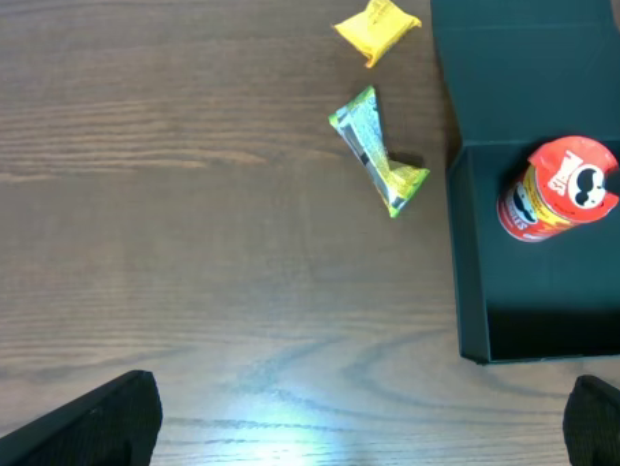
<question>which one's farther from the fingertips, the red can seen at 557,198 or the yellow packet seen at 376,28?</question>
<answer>The yellow packet.</answer>
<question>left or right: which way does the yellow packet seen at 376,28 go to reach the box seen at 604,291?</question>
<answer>Right.</answer>
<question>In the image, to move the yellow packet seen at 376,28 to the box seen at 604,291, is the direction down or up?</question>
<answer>Down.</answer>
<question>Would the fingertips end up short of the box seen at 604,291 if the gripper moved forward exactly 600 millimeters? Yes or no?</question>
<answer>No.</answer>
